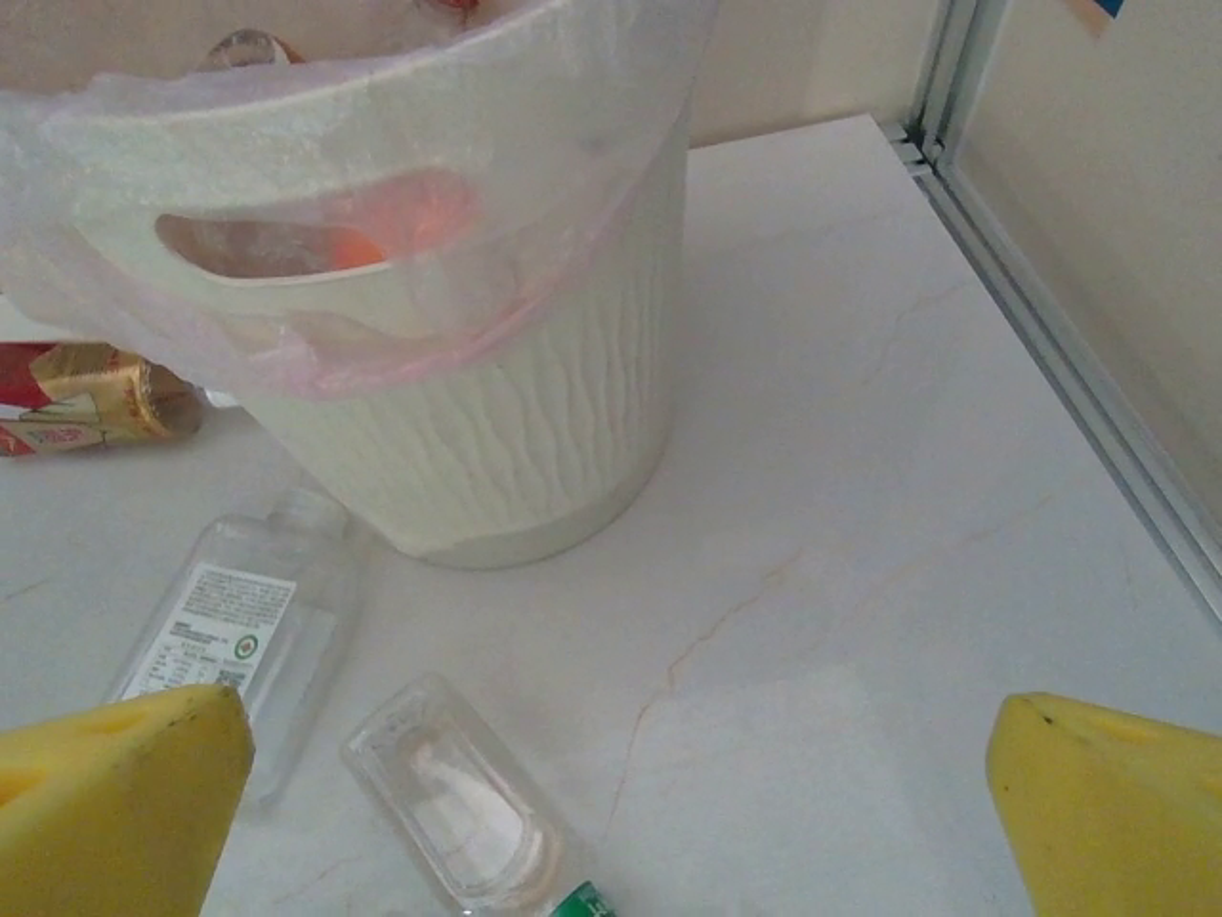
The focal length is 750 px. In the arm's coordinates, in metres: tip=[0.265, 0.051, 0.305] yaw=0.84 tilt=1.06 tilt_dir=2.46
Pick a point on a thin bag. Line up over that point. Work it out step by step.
Thin bag: at (382, 134)
Where the gripper would land: (672, 892)
Gap right in the picture ≈ -0.057 m
Gap up in the picture ≈ 0.140 m
Picture right, in the arm's axes = (cos(yaw), sin(yaw)) = (cos(0.84), sin(0.84)) = (0.667, 0.745)
Picture up, in the arm's axes = (-sin(yaw), cos(yaw)) = (-0.745, 0.667)
Move = gap right · picture right + gap up · picture up = -0.057 · (0.667, 0.745) + 0.140 · (-0.745, 0.667) = (-0.142, 0.051) m
Target = tip + move = (0.265, 0.051) + (-0.142, 0.051) = (0.123, 0.102) m
Length of the move = √((-0.142)² + 0.051²) = 0.151 m
Lined up to begin with (within 0.02 m)? 0.151 ≥ 0.02, so no
